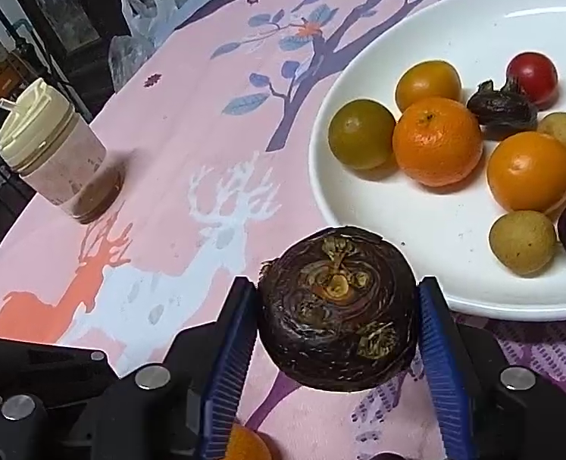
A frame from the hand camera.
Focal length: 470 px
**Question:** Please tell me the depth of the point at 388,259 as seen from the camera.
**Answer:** Estimated at 4.6 in.

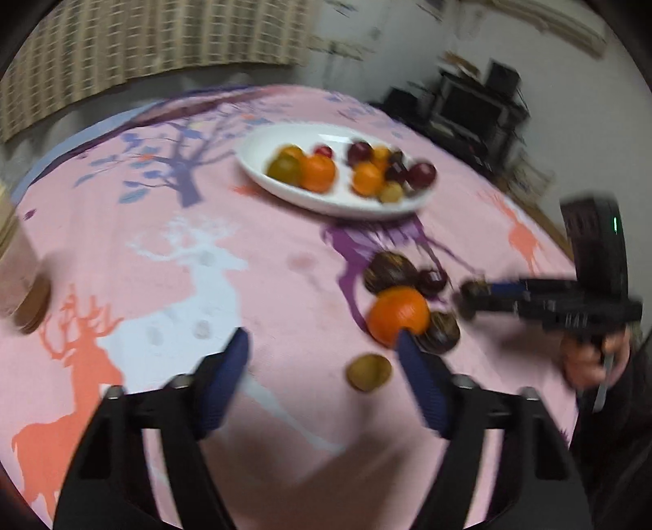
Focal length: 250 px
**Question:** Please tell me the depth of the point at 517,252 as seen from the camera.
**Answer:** Estimated at 11.5 in.

